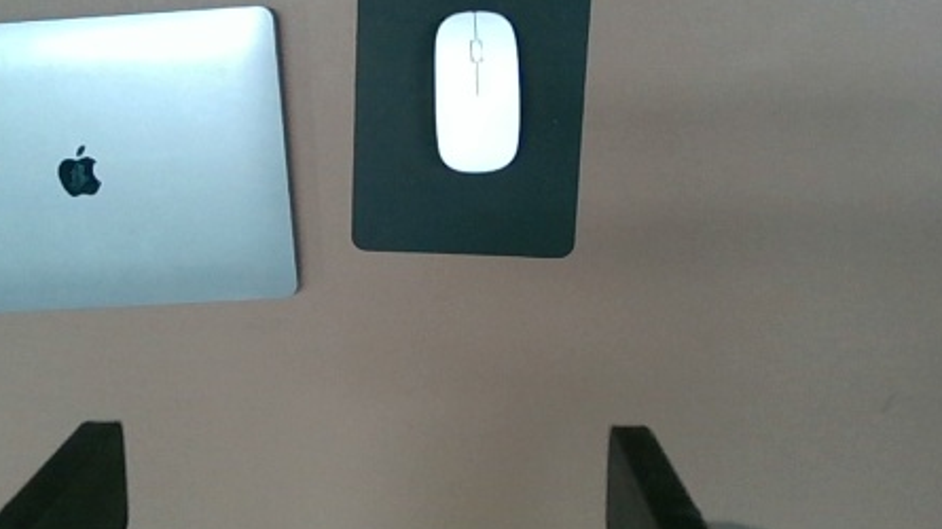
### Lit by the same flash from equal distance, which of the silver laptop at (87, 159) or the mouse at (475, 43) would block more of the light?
the silver laptop

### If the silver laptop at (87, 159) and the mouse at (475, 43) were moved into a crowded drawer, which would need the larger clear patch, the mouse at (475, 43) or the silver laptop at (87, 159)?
the silver laptop

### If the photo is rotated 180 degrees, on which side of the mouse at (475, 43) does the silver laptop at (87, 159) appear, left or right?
right

